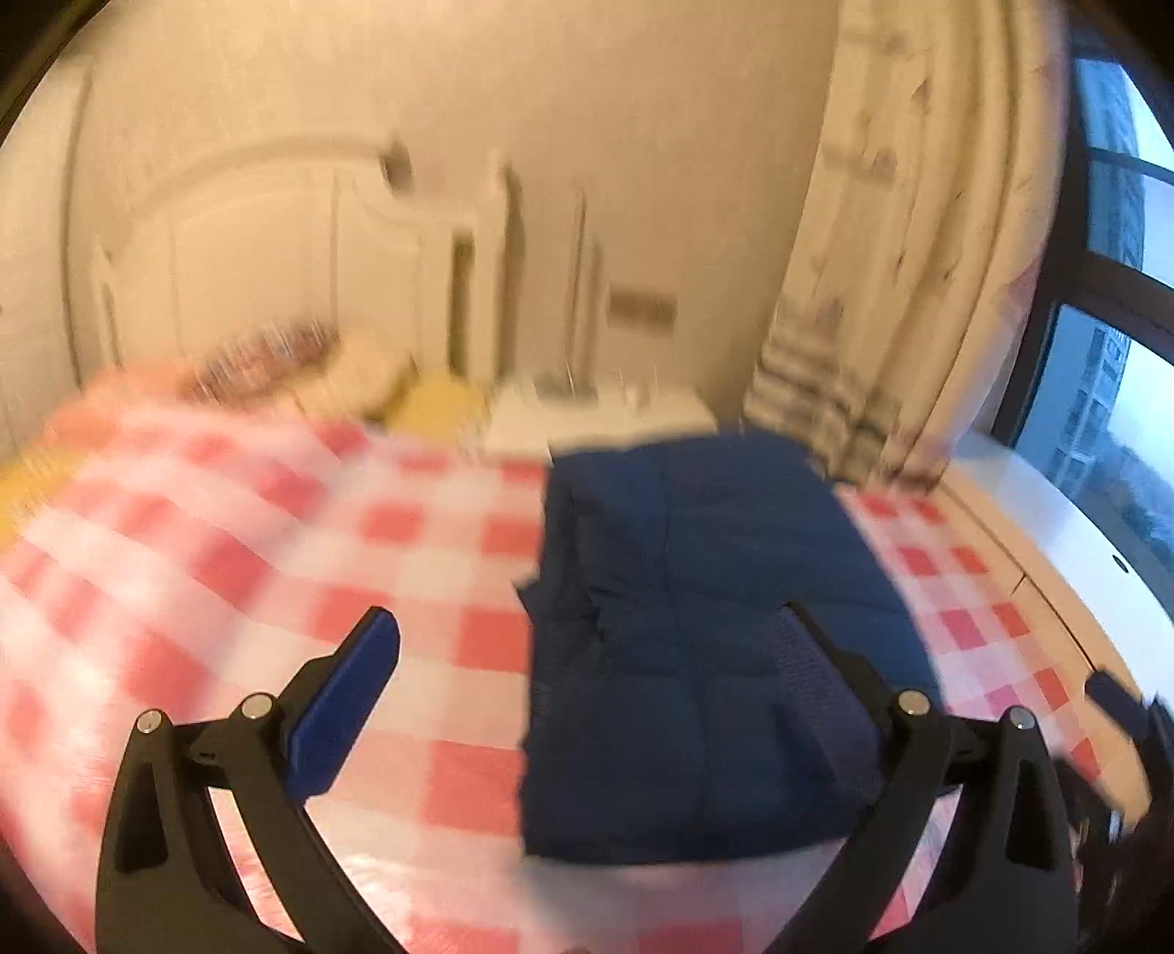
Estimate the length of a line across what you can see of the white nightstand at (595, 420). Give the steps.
Real size ≈ 53.2 cm
Endpoints: (485, 417), (716, 424)
Apparent size = √((716 - 485)² + (424 - 417)²) = 231 px
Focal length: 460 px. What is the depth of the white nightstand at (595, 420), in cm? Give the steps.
Distance from the camera = focal length × real size / apparent size = 460 × 53.2 / 231 = 105.9 cm
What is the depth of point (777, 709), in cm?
17.0
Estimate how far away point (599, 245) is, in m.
1.006
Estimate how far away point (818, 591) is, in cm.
23.1
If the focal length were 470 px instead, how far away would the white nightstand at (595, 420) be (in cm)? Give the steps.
Distance from the camera = focal length × real size / apparent size = 470 × 53.2 / 231 = 108.2 cm
